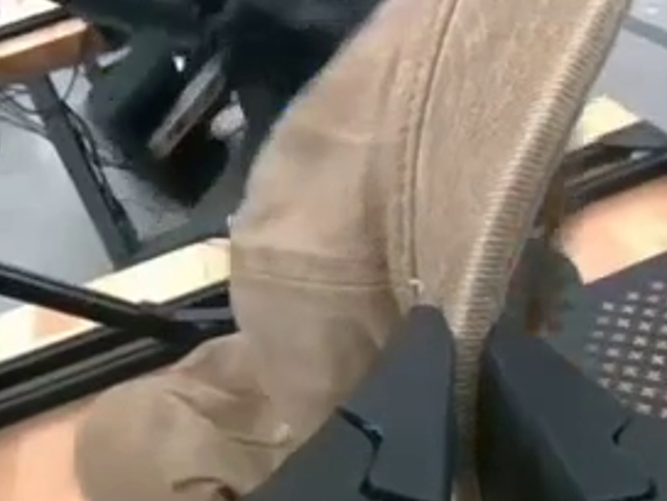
depth of the point at (459,403)
Answer: Estimated at 9.8 cm.
depth of the point at (141,440)
Answer: Estimated at 58.5 cm.
depth of the point at (84,327)
Answer: Estimated at 81.0 cm.
